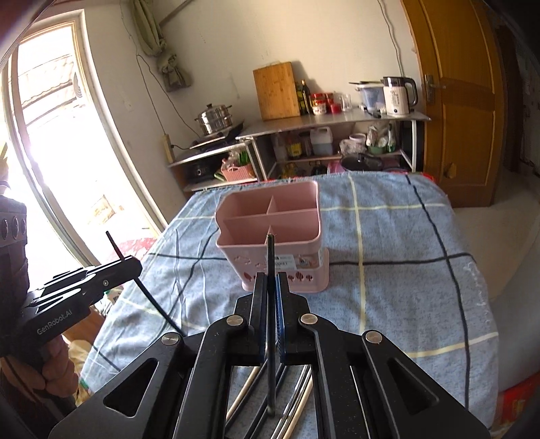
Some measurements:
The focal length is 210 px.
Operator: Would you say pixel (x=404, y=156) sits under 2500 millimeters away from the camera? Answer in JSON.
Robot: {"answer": true}
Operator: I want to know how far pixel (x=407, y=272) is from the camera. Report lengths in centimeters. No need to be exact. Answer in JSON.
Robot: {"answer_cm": 27}
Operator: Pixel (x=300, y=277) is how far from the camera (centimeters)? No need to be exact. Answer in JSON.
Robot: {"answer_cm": 30}
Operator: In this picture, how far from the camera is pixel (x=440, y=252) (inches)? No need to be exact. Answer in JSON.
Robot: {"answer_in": 11}
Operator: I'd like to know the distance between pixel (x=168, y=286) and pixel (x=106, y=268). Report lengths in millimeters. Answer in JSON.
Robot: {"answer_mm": 301}
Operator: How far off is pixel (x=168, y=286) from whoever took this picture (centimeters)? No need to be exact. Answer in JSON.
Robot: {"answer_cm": 40}
